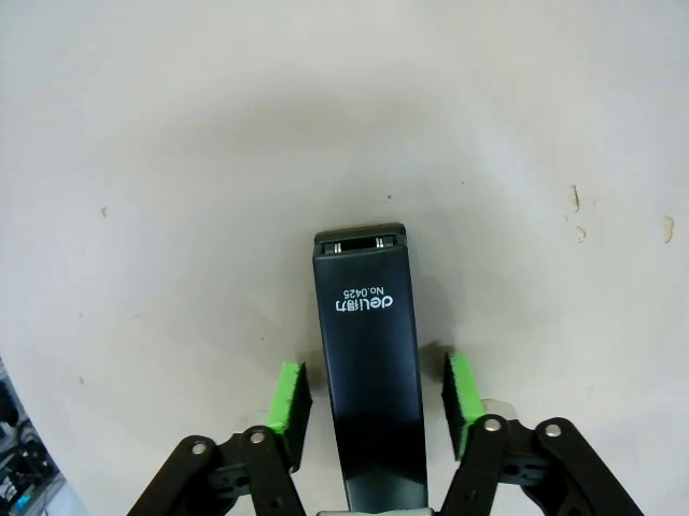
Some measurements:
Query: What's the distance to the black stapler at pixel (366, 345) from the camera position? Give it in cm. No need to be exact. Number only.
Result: 11
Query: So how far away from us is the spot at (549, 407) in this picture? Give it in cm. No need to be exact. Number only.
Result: 16
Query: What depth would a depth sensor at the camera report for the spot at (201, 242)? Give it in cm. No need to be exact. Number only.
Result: 15
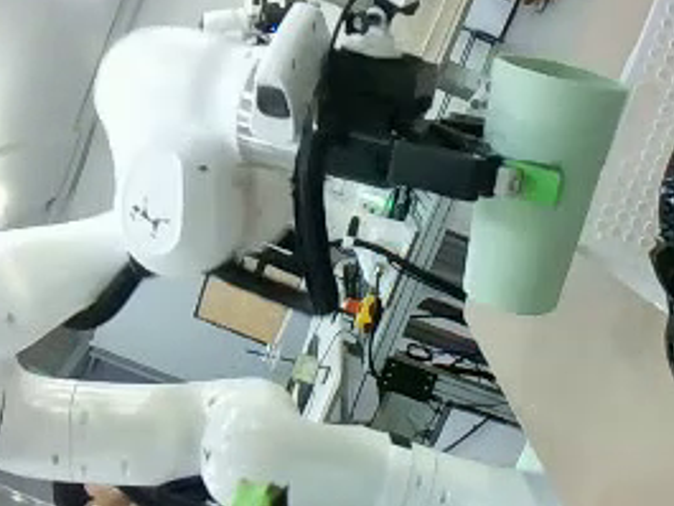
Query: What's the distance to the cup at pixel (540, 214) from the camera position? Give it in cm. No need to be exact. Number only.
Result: 55
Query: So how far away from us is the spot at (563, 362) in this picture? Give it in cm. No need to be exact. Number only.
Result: 74
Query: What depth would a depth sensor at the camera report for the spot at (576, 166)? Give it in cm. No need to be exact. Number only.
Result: 54
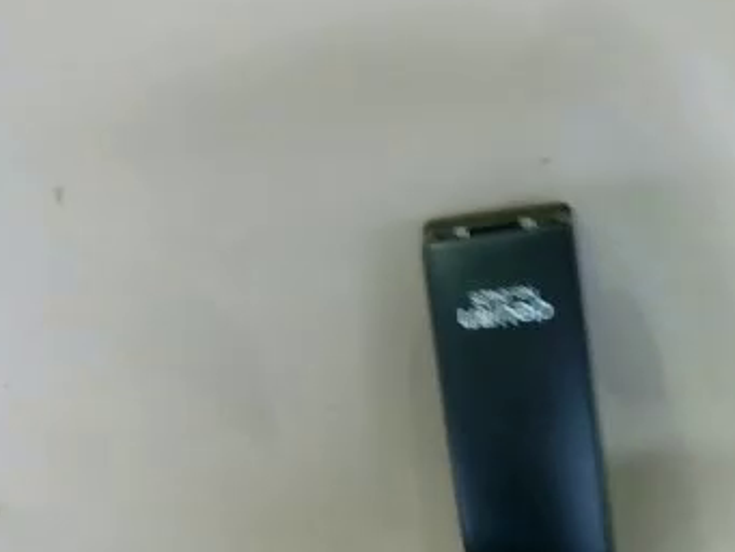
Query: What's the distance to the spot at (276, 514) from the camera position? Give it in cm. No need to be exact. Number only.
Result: 19
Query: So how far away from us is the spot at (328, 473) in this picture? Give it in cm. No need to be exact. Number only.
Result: 19
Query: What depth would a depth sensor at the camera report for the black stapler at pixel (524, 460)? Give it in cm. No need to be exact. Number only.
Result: 13
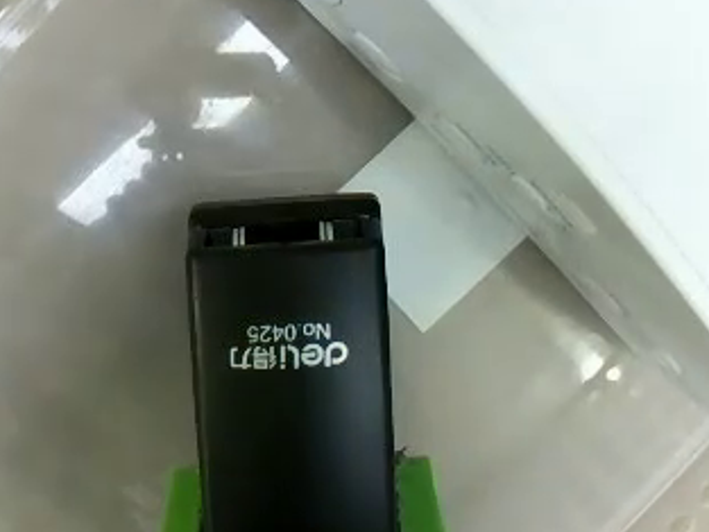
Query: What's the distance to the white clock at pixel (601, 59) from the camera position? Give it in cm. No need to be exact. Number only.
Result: 9
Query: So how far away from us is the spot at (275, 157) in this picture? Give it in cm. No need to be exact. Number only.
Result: 16
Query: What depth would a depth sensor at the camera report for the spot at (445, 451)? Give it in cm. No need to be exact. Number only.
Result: 18
